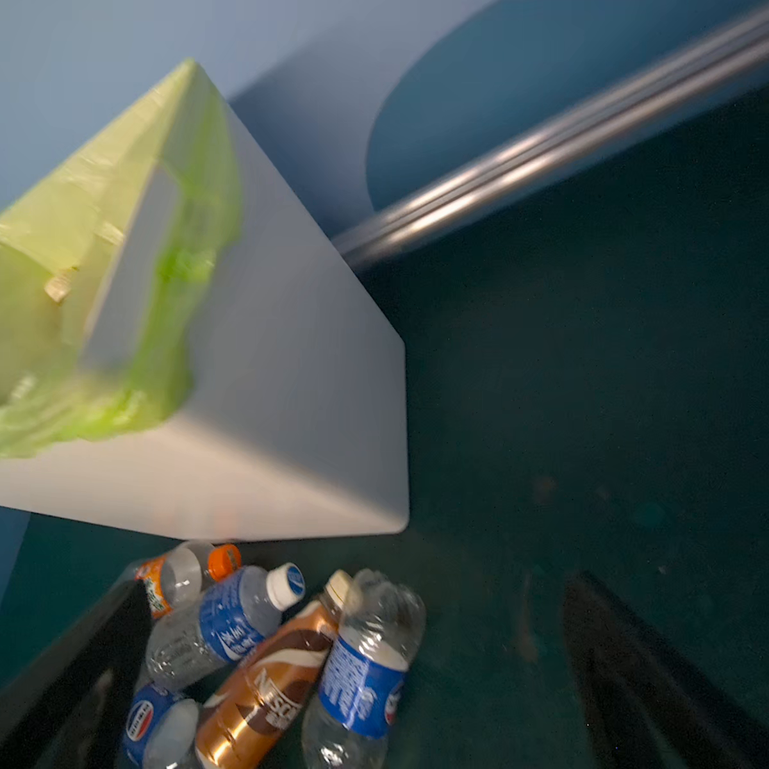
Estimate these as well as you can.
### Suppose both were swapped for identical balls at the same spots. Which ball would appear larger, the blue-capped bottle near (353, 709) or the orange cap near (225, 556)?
The blue-capped bottle.

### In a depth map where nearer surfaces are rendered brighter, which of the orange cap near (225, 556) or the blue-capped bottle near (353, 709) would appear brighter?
The blue-capped bottle.

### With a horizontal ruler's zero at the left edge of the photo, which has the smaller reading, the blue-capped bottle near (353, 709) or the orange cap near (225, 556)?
The orange cap.

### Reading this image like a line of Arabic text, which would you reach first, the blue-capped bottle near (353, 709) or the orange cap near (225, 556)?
The blue-capped bottle.

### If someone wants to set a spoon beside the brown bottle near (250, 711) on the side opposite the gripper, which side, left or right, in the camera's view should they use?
Left.

